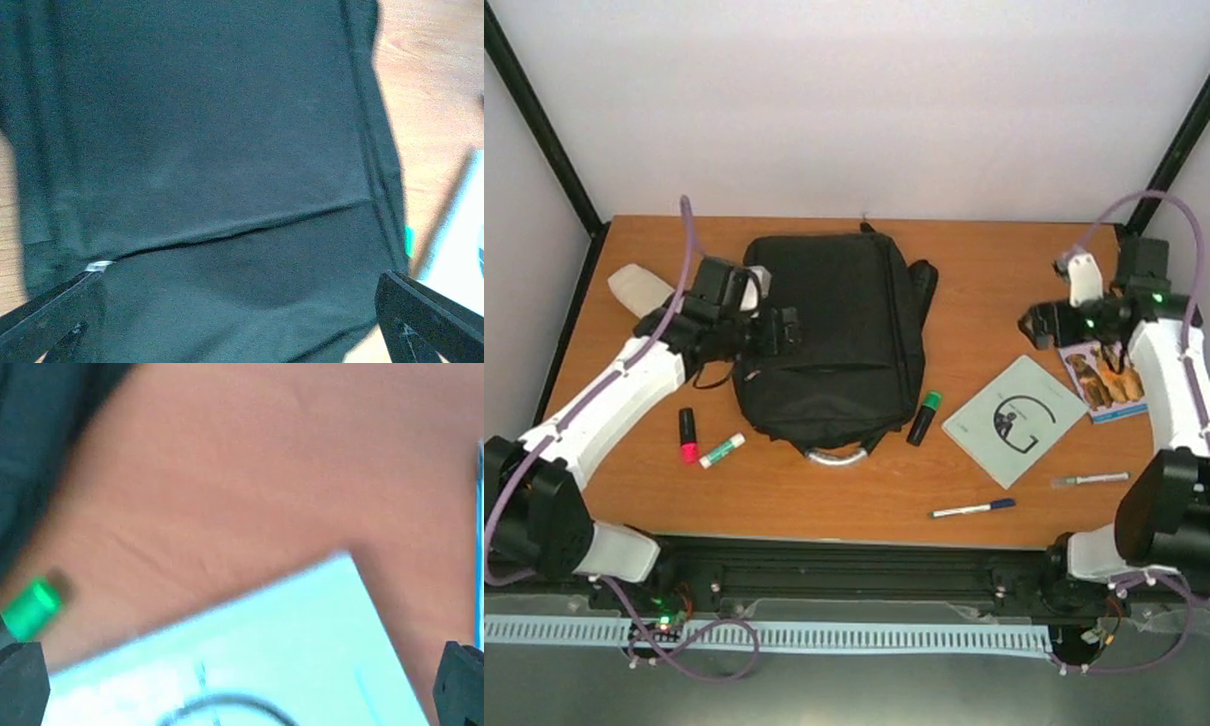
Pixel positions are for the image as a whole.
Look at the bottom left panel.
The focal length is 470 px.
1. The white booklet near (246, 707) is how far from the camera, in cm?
Looks like 26.0 centimetres.
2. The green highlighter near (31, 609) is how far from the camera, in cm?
Looks like 29.3 centimetres.
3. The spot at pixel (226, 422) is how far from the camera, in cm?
Looks like 30.7 centimetres.
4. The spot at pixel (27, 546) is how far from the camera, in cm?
Looks like 31.9 centimetres.
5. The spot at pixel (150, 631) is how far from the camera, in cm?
Looks like 29.6 centimetres.
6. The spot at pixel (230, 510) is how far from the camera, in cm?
Looks like 29.8 centimetres.
